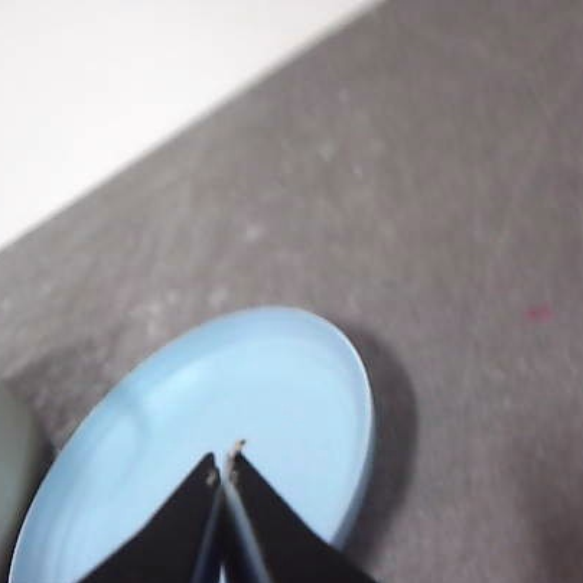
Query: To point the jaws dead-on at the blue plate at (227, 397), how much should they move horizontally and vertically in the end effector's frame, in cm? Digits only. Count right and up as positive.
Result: 0.3, -8.1
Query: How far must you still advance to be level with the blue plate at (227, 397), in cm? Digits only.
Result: 20.1
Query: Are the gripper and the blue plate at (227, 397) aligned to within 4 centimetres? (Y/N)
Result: N.
